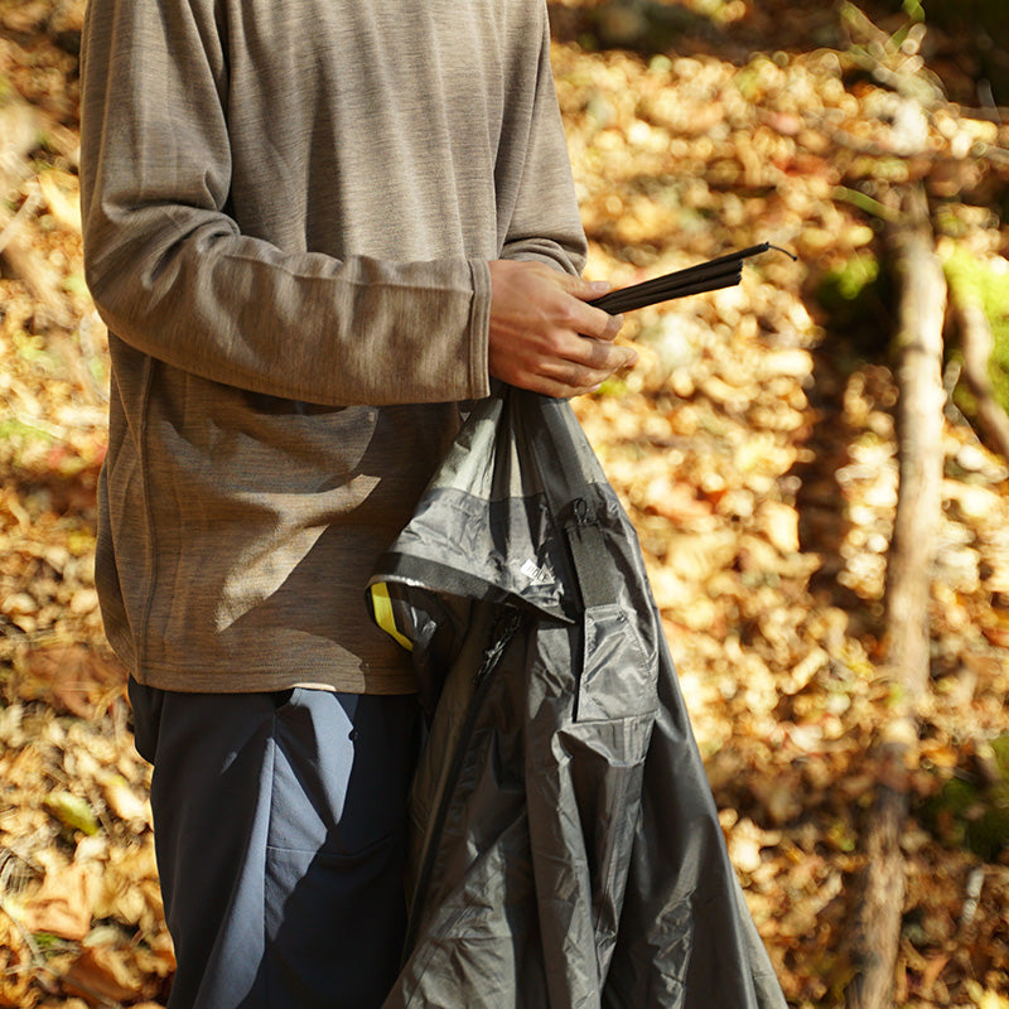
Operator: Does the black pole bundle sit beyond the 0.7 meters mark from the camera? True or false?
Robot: True
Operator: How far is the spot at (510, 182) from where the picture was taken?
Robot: 1.48 meters
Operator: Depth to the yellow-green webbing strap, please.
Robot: 1.29 meters
